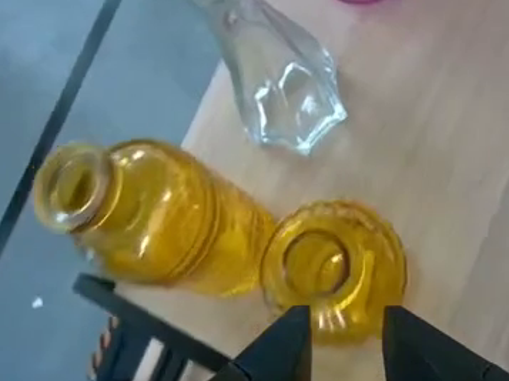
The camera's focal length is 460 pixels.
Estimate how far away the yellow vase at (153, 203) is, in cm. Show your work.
True size ≈ 5.9 cm
Opposite edges: (141, 281), (164, 143)
Size in the image = √((164 − 141)² + (281 − 143)²) = 140 px
Depth = focal length × true size / size in the image = 460 × 5.9 / 140 = 19.4 cm
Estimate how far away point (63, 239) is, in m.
1.579
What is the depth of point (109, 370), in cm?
141.7
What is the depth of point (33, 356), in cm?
152.7
